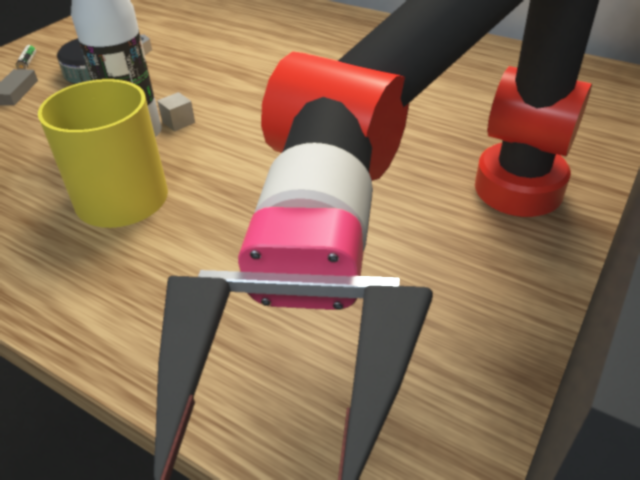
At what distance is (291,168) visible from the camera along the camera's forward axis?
0.924ft

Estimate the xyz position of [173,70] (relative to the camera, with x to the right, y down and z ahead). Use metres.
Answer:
(-0.196, -0.226, 0.790)

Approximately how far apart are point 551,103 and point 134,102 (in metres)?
0.371

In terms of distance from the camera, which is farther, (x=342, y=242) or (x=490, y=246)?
(x=490, y=246)

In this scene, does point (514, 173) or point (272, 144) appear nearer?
point (272, 144)

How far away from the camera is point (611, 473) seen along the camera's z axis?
0.502ft

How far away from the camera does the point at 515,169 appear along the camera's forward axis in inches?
21.25

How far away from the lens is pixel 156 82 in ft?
2.512

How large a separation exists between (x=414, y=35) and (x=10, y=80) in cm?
60.3

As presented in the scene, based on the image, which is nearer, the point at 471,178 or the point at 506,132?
the point at 506,132

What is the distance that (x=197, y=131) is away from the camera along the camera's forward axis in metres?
0.676

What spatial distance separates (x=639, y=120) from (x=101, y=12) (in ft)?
1.925

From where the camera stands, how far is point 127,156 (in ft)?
1.692

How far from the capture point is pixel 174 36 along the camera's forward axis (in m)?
0.870

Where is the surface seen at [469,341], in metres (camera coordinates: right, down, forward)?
(0.113, 0.077, 0.448)

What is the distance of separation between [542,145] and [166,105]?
0.402 m

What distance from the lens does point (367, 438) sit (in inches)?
7.93
